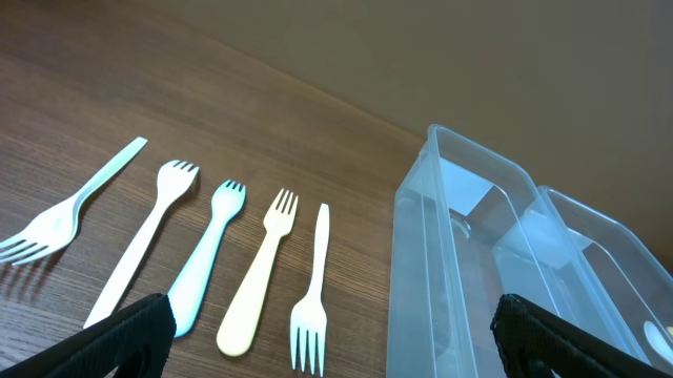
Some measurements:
L/R of the pale white fork @ (47, 235) w.r.t. gripper ... left
the pale white fork @ (47, 235) forward separation from the fingertips along the gripper's axis ... 10.8 cm
